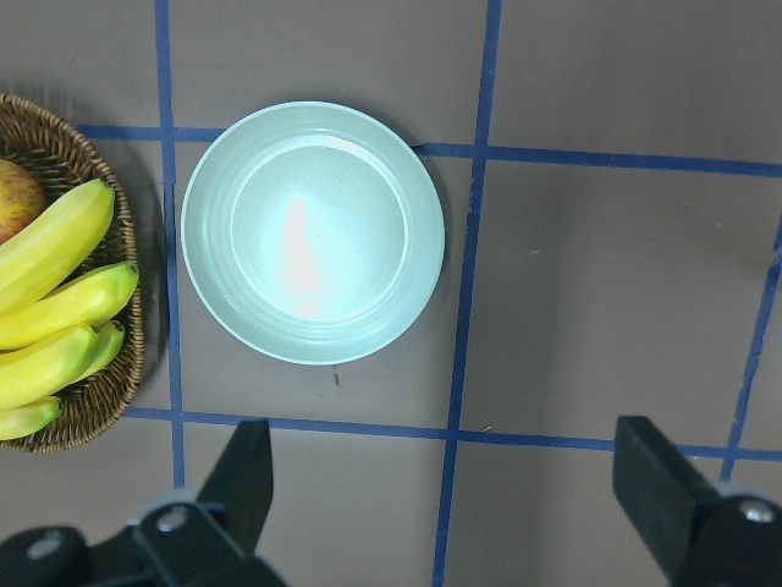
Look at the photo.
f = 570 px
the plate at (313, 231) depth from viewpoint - 44 cm.
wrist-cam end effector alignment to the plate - Left 9 cm, then up 3 cm.
